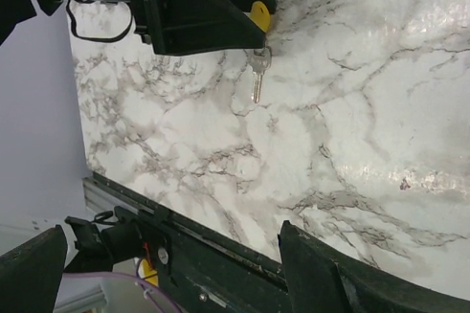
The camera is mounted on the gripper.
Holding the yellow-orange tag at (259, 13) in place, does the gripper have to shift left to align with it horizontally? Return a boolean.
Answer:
False
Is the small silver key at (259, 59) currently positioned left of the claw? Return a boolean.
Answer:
False
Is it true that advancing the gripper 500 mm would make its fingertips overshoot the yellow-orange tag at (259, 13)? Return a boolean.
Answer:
True
